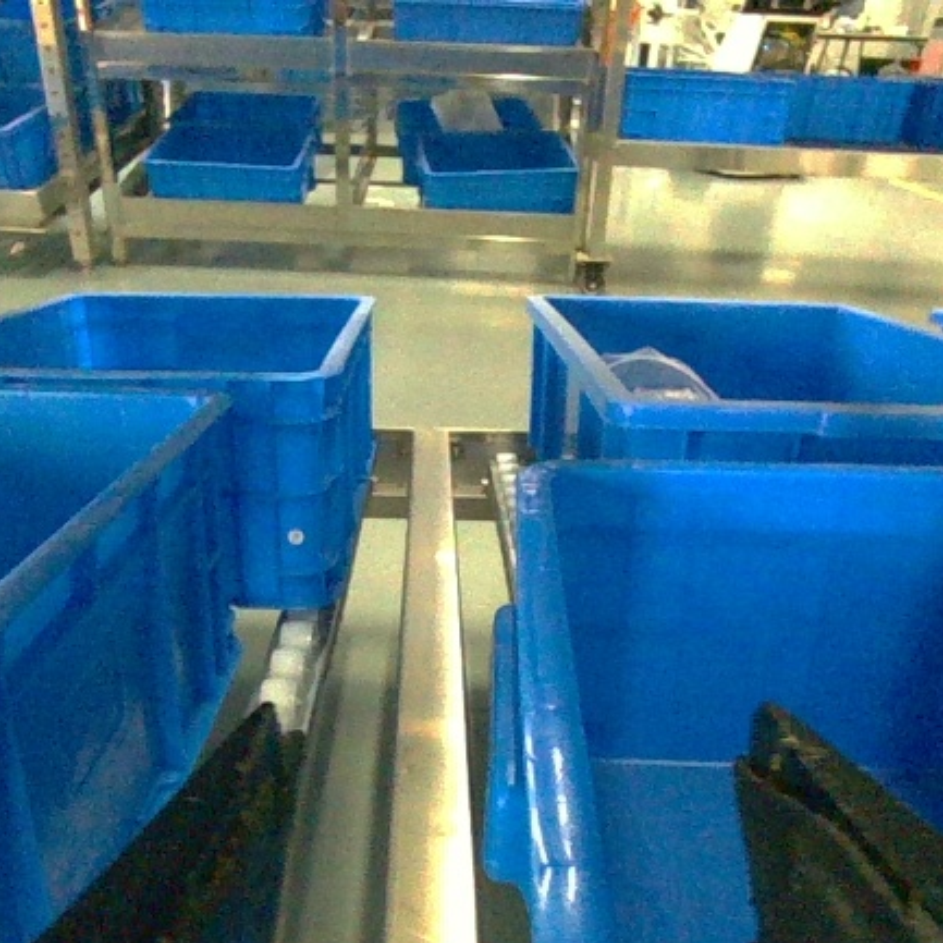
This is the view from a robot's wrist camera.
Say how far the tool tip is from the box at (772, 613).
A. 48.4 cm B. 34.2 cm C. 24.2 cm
B.
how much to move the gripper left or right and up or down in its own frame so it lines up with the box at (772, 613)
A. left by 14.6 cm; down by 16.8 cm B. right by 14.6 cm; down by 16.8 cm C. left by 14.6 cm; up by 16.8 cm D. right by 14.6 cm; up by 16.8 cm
B.
